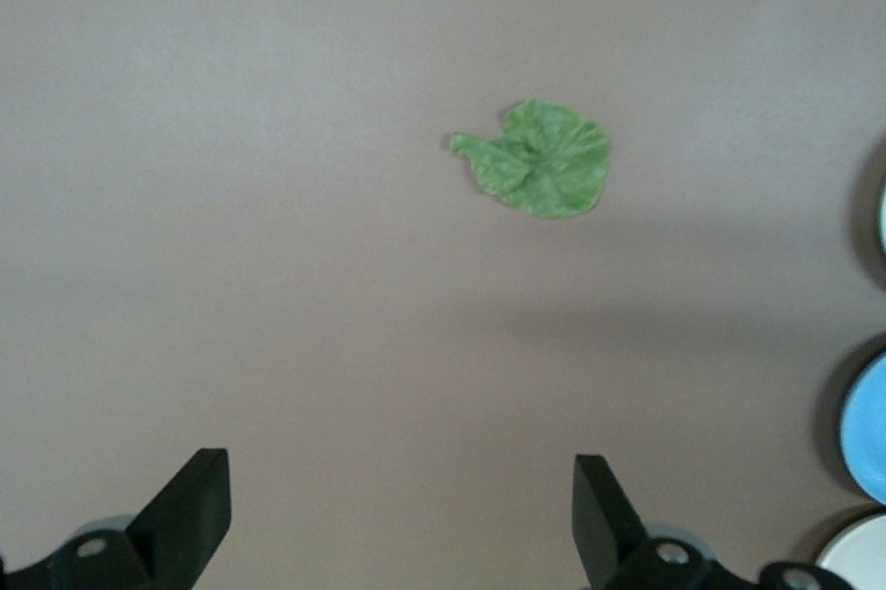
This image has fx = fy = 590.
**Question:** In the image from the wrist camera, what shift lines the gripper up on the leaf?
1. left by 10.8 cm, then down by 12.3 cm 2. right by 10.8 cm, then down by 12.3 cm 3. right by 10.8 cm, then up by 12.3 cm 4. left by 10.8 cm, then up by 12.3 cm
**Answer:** 3

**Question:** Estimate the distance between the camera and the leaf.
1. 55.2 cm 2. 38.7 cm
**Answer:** 1

